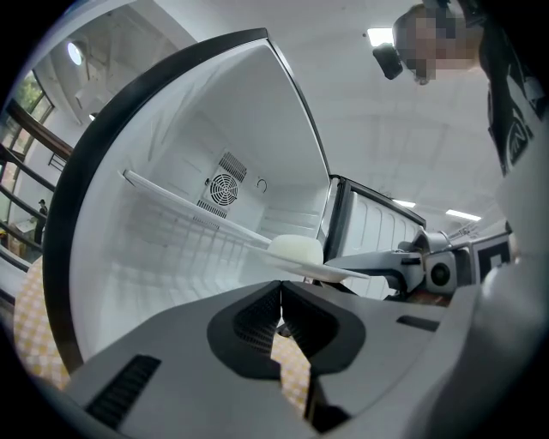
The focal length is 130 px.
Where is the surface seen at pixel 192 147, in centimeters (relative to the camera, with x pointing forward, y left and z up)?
(23.7, 18.5, 15.8)

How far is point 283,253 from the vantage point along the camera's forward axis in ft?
0.46

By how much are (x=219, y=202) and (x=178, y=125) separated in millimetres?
198

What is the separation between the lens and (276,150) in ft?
1.03

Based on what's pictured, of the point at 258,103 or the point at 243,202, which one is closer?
the point at 258,103

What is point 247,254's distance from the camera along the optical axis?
418mm

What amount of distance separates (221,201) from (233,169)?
9.6 cm

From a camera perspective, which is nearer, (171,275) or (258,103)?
(258,103)

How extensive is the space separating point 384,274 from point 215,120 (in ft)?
1.38

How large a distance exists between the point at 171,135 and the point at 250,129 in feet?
0.56

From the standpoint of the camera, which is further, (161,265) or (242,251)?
(242,251)

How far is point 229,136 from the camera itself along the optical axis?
0.972 feet

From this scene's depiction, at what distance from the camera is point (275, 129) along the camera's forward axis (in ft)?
0.82

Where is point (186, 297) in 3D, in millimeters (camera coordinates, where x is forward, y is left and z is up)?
(207, 180, -157)

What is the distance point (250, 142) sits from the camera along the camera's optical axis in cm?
30.9

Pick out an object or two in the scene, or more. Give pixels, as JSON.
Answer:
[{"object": "plate", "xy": [311, 270]}]

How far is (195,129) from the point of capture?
230 mm

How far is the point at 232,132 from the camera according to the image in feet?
0.93
